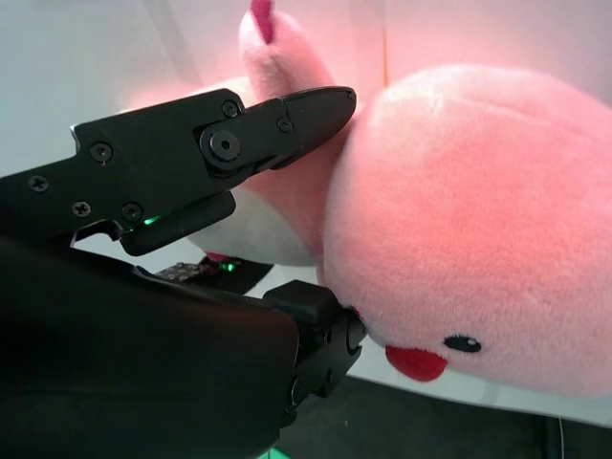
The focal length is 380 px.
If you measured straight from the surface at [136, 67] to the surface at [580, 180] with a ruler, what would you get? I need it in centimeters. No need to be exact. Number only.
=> 19
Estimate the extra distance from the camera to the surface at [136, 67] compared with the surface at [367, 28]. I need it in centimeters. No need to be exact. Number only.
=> 4
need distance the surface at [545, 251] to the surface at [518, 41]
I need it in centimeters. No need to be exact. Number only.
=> 8
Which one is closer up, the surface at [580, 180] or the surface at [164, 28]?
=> surface at [580, 180]
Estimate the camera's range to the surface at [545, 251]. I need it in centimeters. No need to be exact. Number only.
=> 9
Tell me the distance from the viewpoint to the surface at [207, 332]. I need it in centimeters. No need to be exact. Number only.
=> 7
